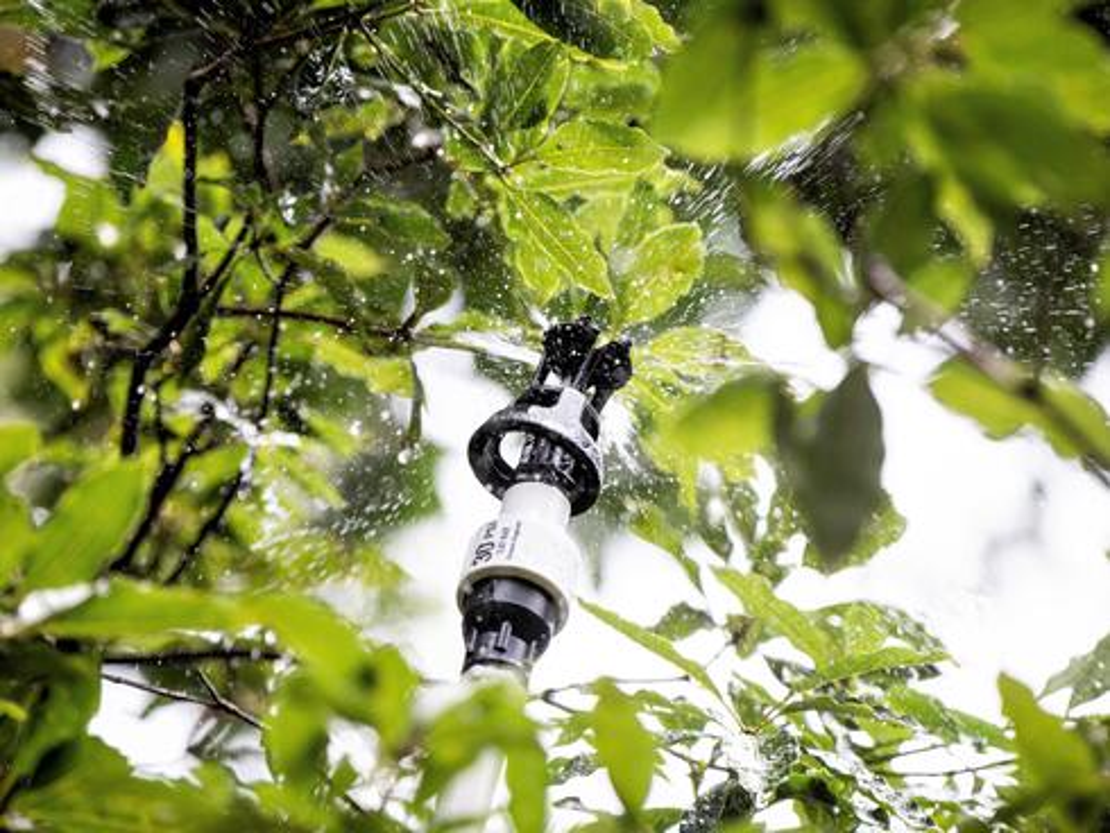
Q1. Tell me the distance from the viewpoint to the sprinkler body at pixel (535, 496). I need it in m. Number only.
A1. 0.393

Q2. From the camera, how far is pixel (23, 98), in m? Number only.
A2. 0.512

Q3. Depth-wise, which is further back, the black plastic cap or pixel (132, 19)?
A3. pixel (132, 19)

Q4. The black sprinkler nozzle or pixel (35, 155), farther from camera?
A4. pixel (35, 155)

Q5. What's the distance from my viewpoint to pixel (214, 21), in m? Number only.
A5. 0.487

